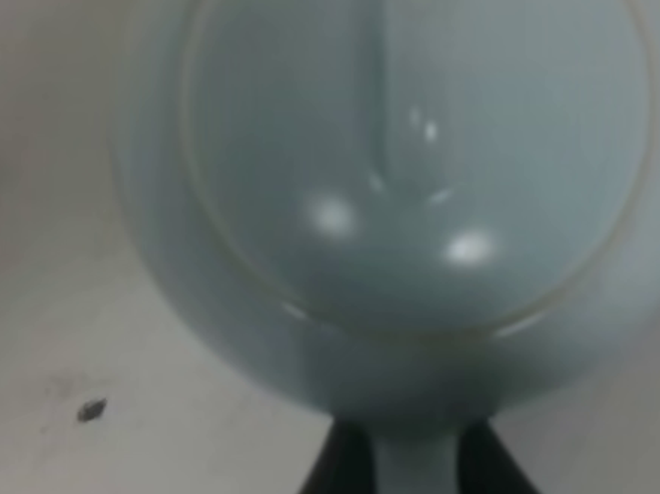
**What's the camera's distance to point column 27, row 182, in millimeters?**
218

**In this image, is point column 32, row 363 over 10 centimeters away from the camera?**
Yes.

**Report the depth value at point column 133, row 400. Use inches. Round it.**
12

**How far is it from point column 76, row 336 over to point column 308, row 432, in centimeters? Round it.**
15

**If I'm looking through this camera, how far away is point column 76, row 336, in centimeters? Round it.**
26

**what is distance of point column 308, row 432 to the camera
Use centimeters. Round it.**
39

